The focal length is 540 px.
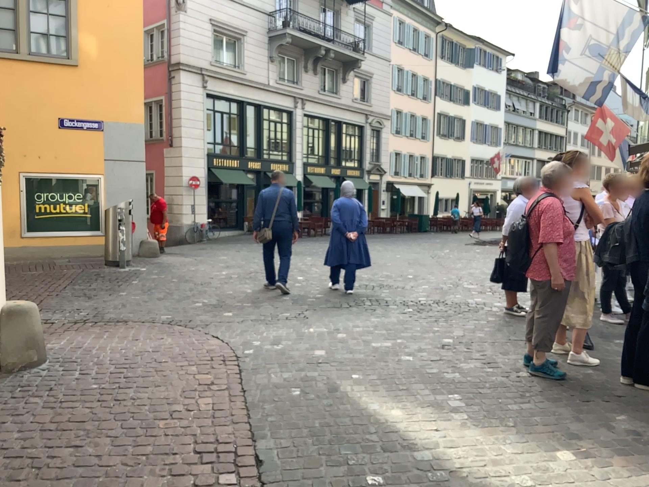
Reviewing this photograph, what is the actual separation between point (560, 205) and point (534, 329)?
939mm

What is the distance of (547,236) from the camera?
3.86 meters

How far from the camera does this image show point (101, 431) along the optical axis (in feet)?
10.1

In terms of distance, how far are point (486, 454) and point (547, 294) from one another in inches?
61.6

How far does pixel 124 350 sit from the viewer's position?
457cm

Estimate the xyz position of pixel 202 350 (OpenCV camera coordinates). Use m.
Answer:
(-1.00, 0.91, 4.67)

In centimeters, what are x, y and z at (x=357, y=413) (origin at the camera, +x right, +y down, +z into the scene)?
(24, 105, 337)

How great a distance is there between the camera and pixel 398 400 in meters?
3.54

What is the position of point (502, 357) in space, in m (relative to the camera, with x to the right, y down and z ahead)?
(1.46, 0.91, 4.35)

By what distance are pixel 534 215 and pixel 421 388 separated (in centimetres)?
149

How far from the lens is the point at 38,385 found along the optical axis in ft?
12.2

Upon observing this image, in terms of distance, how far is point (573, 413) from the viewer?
330 centimetres

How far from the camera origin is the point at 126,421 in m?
3.23

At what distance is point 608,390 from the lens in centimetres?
367

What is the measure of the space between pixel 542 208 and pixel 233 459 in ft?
8.74

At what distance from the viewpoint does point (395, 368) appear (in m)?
4.18
